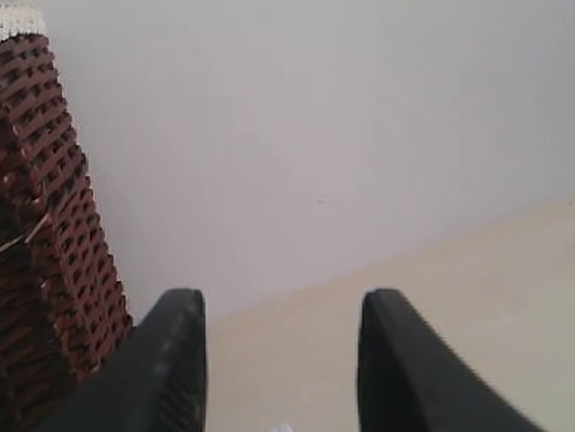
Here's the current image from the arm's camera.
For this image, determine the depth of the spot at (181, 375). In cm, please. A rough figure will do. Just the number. 10
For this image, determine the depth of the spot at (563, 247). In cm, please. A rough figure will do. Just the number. 64
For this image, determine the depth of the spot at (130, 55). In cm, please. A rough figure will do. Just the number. 59
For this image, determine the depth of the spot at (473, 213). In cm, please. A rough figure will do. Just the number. 71
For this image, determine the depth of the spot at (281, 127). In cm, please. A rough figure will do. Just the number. 64
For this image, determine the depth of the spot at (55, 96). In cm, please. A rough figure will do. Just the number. 55
